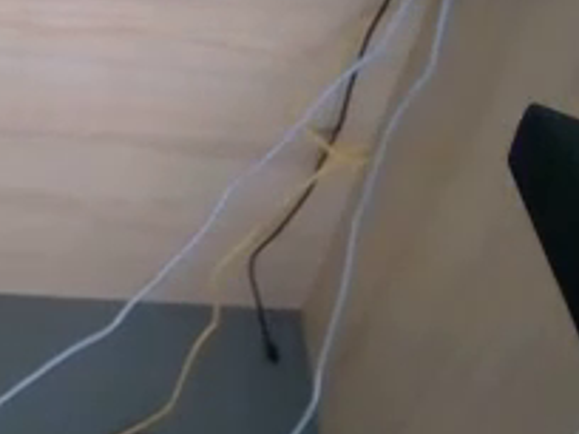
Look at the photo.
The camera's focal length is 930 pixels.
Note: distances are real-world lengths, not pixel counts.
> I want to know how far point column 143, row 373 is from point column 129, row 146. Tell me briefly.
Just about 33.3 centimeters.
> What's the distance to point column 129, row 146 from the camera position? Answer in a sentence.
That's 111.6 centimeters.
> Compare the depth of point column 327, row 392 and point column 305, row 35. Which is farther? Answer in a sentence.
It would be point column 327, row 392.
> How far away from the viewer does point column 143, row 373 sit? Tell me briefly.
127.0 centimeters from the camera.
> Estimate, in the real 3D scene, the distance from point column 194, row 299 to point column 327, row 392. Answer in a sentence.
My estimate is 23.5 centimeters.
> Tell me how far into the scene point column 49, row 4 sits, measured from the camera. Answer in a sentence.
Its depth is about 94.8 centimeters.
